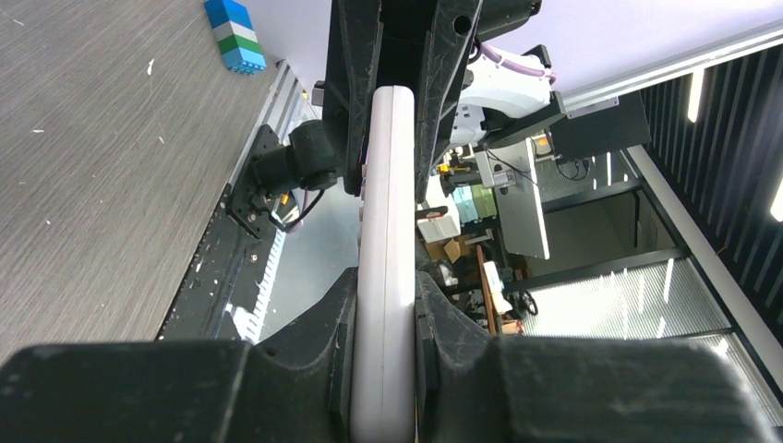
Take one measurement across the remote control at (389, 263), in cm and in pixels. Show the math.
True span ≈ 1.6 cm
Edge pixels: (358, 263), (414, 263)
Span in the image = 414 − 358 = 56 px
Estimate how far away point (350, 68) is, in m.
0.163
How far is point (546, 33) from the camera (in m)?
0.732
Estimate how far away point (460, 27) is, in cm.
17.7
